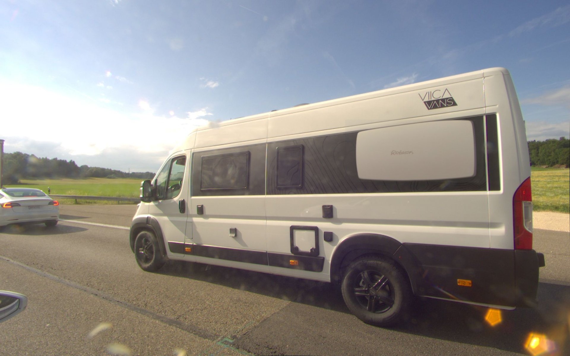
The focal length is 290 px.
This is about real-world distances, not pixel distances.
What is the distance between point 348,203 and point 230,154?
6.12 ft

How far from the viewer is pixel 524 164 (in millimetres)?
2456

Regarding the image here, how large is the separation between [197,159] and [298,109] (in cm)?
182

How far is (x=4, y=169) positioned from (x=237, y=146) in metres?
19.4

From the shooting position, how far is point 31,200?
32.9 ft

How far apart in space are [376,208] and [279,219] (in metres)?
1.23

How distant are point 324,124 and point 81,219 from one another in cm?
1341

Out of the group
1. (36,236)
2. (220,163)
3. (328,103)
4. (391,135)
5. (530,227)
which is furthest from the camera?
(36,236)

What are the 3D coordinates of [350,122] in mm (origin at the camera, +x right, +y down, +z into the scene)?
(734, -666, 3289)

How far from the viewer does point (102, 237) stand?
27.7 feet

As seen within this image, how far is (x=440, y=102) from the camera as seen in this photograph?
2.78 meters

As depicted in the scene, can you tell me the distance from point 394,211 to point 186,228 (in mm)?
3161

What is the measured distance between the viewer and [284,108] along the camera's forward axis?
3676mm

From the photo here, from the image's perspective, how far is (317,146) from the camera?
3.48m

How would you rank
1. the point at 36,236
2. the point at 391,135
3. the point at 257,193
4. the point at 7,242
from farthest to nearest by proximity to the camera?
the point at 36,236 > the point at 7,242 > the point at 257,193 > the point at 391,135

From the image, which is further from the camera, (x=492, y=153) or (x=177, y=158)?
(x=177, y=158)

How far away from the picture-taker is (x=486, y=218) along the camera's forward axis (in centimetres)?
256

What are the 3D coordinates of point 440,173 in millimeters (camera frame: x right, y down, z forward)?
(1464, -85, 2758)

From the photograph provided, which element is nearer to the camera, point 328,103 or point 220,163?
point 328,103

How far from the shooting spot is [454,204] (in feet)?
8.84

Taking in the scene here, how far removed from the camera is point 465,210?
8.71 feet

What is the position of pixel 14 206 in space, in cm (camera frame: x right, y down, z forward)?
(-901, 73, 971)

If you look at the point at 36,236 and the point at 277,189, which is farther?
the point at 36,236
